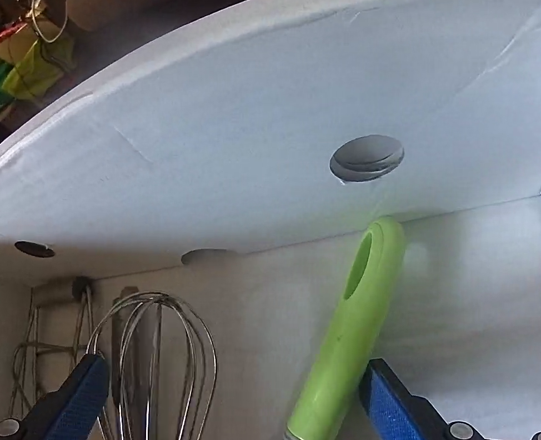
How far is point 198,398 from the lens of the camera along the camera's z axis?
0.430 feet

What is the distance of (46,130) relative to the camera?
0.074 m

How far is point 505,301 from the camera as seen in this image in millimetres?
106

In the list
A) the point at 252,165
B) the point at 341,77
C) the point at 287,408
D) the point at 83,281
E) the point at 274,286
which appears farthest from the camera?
the point at 83,281

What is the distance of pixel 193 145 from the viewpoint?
8.5 centimetres

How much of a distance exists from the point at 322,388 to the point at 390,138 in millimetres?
76

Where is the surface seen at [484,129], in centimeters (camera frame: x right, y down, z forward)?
(5.9, -2.6, 7.9)

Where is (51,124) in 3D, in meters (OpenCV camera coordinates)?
(-0.055, -0.026, 0.073)

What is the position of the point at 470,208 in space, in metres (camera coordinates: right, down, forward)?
(0.081, -0.007, 0.122)

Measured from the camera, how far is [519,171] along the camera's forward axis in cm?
9.5

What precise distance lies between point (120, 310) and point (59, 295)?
4.6cm

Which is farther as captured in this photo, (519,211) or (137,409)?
(137,409)

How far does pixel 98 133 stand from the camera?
77 millimetres

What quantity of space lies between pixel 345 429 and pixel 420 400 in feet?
0.142

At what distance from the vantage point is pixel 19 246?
0.133 meters

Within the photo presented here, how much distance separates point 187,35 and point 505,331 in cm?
13.8

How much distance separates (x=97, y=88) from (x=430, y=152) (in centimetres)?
8.8

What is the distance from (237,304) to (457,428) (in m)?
0.101

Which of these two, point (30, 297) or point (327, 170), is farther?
point (30, 297)

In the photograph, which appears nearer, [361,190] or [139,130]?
[139,130]

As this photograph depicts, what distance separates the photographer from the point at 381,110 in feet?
0.250

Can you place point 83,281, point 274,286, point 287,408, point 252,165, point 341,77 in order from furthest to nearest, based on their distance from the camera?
point 83,281 > point 274,286 > point 287,408 > point 252,165 > point 341,77

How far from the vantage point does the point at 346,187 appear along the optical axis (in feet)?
0.348
